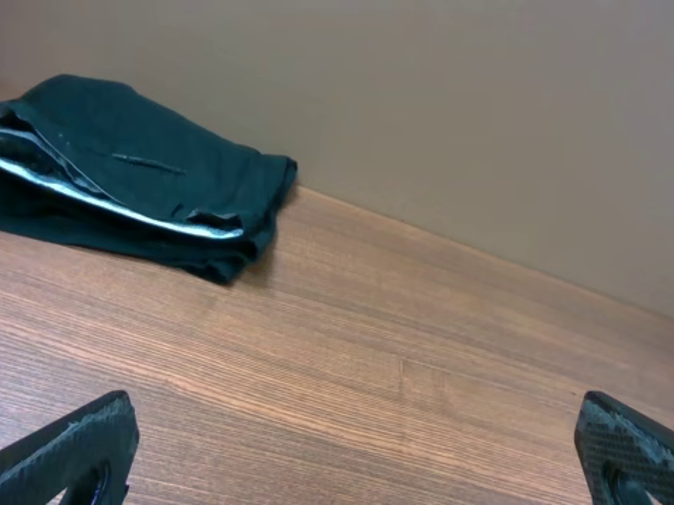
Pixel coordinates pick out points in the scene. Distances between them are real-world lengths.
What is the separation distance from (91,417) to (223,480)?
196 millimetres

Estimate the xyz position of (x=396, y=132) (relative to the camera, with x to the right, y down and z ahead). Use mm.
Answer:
(75, -150, 566)

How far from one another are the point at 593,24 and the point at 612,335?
0.37 meters

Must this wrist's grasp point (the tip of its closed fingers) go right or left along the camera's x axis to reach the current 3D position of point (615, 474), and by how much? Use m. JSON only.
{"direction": "right", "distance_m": 0.047}

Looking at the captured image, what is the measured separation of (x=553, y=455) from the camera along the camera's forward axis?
0.35 m

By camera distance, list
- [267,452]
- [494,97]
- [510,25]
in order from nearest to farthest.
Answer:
[267,452] < [510,25] < [494,97]

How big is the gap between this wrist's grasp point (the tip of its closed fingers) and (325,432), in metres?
0.22

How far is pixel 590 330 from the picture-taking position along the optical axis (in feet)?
1.80

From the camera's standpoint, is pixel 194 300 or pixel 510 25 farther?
pixel 510 25

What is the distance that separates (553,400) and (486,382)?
0.07 metres

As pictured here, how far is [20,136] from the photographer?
36.4 cm

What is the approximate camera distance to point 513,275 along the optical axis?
60.4 cm

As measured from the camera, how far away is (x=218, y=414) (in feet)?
0.94

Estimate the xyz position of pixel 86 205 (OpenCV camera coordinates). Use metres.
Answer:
(-0.198, -0.037, 0.369)

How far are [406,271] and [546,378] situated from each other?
0.599 ft

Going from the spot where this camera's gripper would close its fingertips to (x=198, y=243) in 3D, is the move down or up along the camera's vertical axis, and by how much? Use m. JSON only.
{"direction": "up", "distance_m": 0.042}

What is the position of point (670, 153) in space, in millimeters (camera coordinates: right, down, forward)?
(412, -123, 538)

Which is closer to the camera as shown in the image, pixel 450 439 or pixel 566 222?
pixel 450 439

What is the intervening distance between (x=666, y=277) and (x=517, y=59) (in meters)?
0.39

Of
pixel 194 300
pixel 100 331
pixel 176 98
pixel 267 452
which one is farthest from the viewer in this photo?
pixel 176 98

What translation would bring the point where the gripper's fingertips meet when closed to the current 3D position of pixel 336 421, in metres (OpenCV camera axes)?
(-0.004, 0.081, 0.215)

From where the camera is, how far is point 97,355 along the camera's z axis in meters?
0.29

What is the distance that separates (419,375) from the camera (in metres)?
0.38

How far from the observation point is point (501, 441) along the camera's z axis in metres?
0.34

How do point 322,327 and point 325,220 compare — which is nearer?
point 322,327

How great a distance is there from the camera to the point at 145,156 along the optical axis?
46.1 cm

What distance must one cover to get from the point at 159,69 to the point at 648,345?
70.4cm
